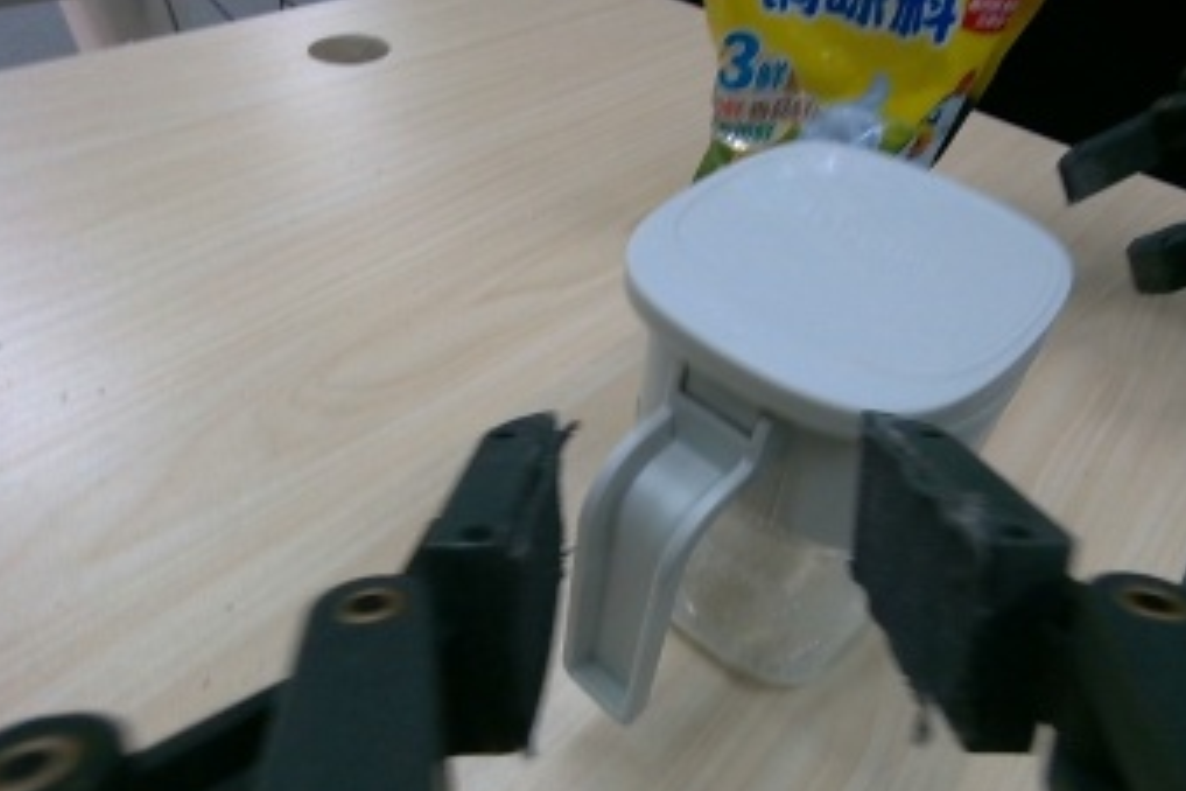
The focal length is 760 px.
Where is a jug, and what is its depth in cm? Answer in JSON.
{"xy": [820, 418], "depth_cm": 12.7}
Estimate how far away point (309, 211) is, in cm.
34.6
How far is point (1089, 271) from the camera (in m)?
0.37
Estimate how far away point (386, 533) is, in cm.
23.1
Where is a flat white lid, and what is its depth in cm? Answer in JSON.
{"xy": [855, 260], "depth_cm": 15.2}
